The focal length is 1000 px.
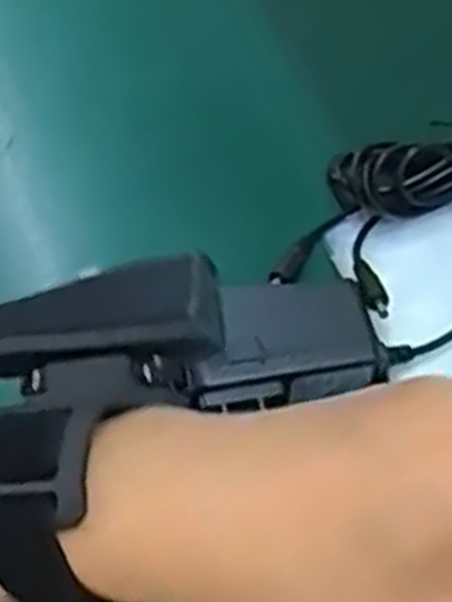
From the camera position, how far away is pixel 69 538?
0.777 ft

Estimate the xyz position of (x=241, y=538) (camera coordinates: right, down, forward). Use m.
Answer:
(0.003, 0.051, 0.227)

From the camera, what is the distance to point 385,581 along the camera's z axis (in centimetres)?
21.6

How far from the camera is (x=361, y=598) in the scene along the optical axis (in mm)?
219

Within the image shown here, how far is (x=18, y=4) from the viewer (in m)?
0.46

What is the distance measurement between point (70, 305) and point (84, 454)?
0.05m

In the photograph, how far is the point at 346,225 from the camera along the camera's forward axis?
1.351 ft

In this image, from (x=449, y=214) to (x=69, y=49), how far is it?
19.1 cm

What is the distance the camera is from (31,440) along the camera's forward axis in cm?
24.5

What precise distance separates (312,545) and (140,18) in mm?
320

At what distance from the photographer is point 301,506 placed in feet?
0.73

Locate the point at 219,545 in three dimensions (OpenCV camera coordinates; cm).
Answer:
(-0.2, 5.3, 22.9)

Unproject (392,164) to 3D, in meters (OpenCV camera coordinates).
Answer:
(0.068, -0.056, 0.408)

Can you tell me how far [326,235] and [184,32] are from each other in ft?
0.45

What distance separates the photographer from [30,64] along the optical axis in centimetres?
44.9

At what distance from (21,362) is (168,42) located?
242mm

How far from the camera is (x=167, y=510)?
23.5 centimetres
